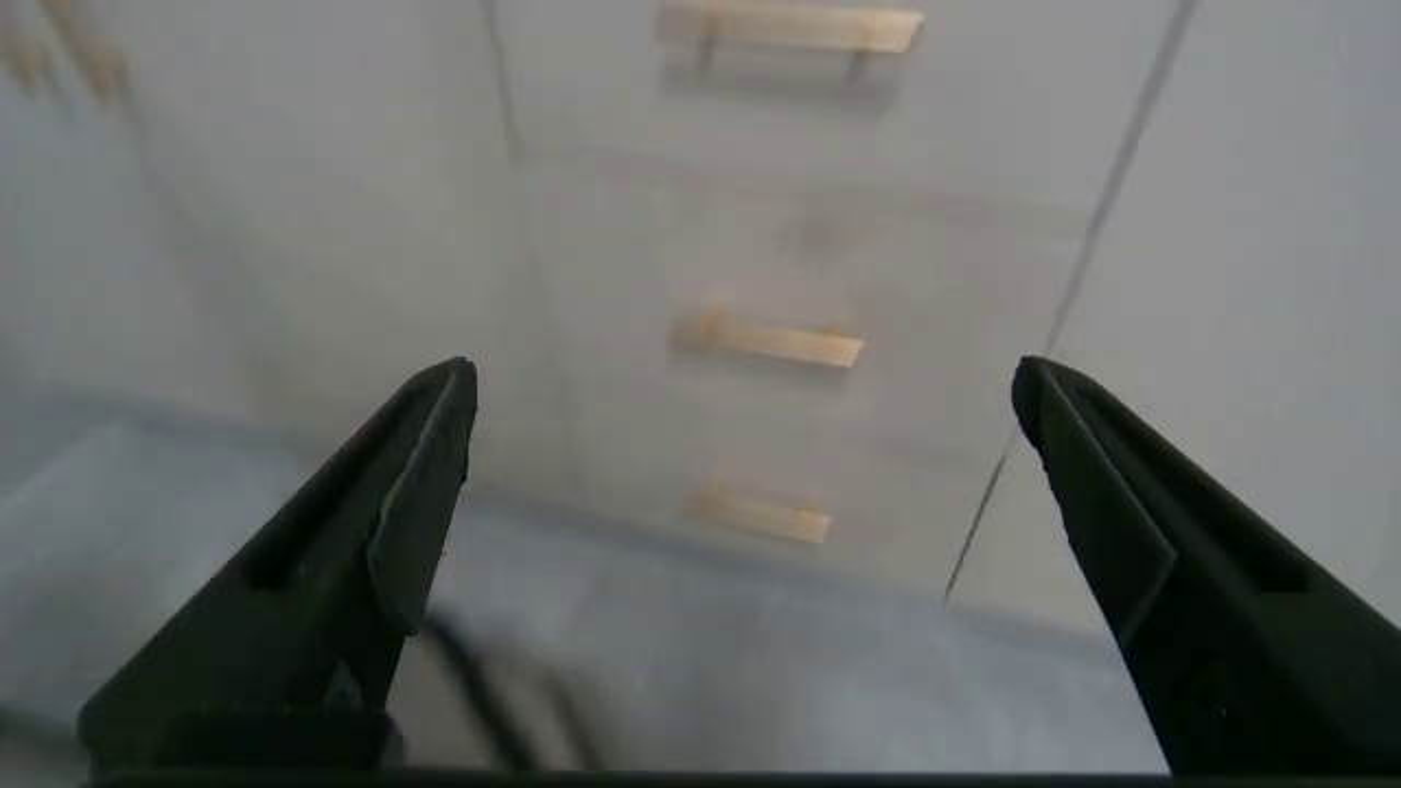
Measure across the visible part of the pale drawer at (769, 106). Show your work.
True size ~ 35.9 cm
Opposite edges: (513, 106), (1132, 106)
Size in pixels = 1132 - 513 = 619 px
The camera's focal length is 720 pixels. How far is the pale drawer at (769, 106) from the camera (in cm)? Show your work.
Distance from the camera = focal length * true size / size in pixels = 720 * 35.9 / 619 = 41.8 cm
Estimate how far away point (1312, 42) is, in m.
0.326
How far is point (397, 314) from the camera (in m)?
0.655
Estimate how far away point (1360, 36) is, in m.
0.319
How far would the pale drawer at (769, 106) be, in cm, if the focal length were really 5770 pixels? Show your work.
Distance from the camera = focal length * true size / size in pixels = 5770 * 35.9 / 619 = 334.6 cm
